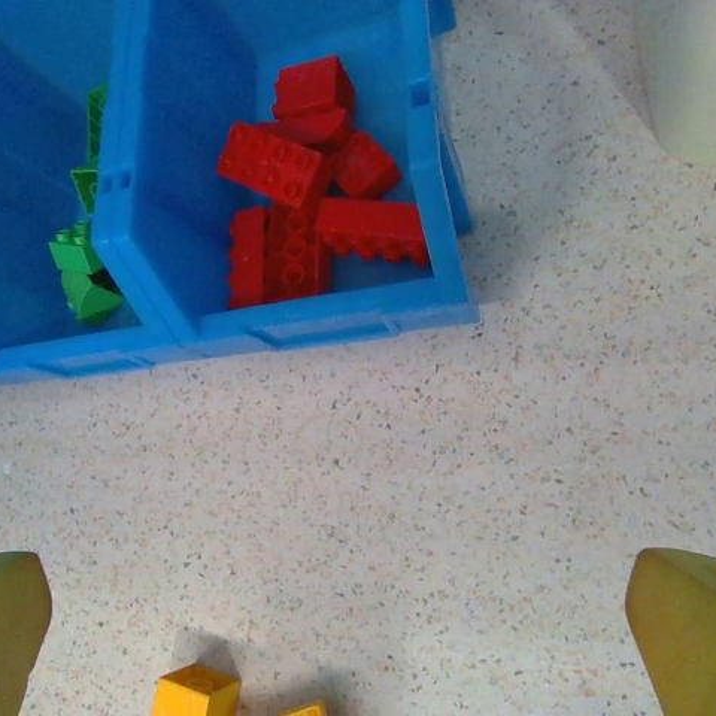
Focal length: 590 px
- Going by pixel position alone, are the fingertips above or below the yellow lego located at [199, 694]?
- The fingertips appear above the yellow lego located at [199, 694] in the picture.
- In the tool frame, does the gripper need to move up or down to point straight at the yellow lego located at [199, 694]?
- To aim directly at the yellow lego located at [199, 694], the end effector must shift, in its own frame, down.
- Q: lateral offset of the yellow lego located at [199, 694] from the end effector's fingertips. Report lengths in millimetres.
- The lateral shift required before the jaws line up with the yellow lego located at [199, 694] is 65 millimetres to the left.
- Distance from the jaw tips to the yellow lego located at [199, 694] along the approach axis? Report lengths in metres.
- Along the gripper's pointing direction, the yellow lego located at [199, 694] lies ahead of the fingertips by 0.116 metres.
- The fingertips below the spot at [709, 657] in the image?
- No.
